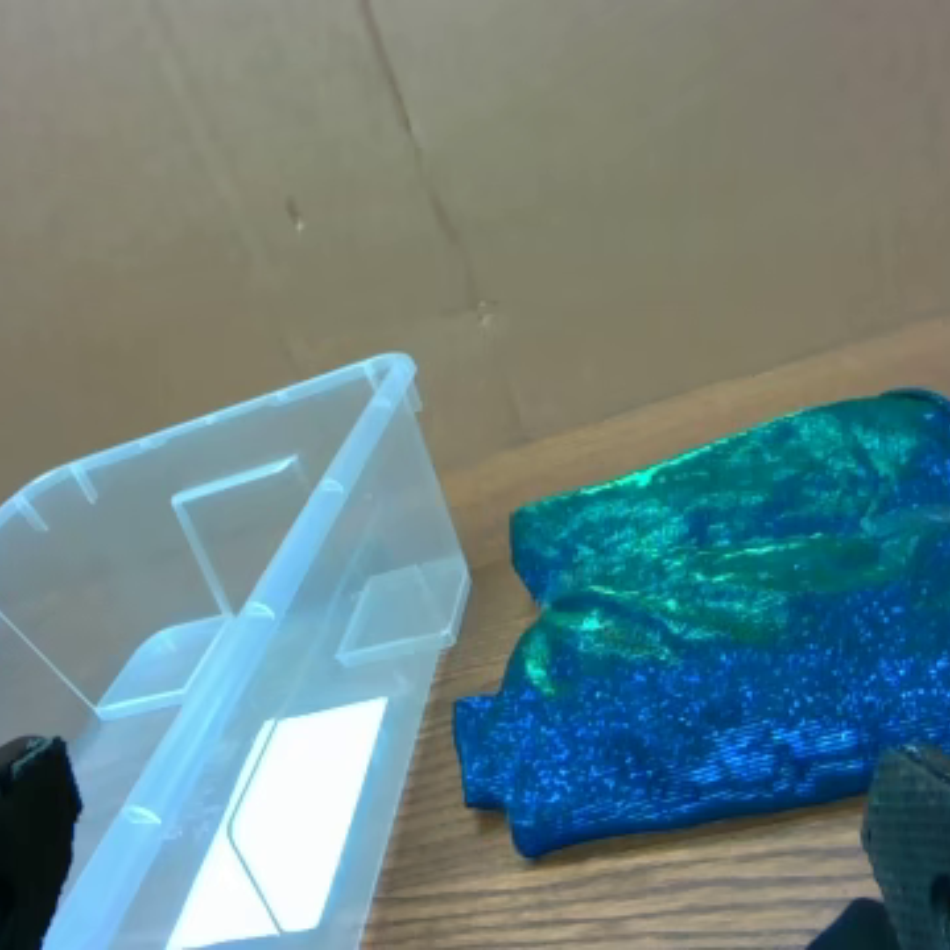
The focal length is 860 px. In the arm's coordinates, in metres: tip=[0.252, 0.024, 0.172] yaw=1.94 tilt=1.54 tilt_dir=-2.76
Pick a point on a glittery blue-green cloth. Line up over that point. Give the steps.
Glittery blue-green cloth: pixel (824, 621)
Going straight down, the gripper lands: below the image
Error right in the image ≈ 0.079 m
Error up in the image ≈ 0.197 m
Image right, in the arm's axes = (cos(yaw), sin(yaw)) = (cos(1.94), sin(1.94)) = (-0.361, 0.933)
Image up, in the arm's axes = (-sin(yaw), cos(yaw)) = (-0.933, -0.361)
Move = error right * image right + error up * image up = 0.079 * (-0.361, 0.933) + 0.197 * (-0.933, -0.361) = (-0.212, 0.003) m
Target = tip + move = (0.252, 0.024) + (-0.212, 0.003) = (0.040, 0.027) m
Length of the move = sqrt((-0.212)^2 + 0.003^2) = 0.212 m
Lined up already (within 0.02 m)? 0.212 >= 0.02, so no
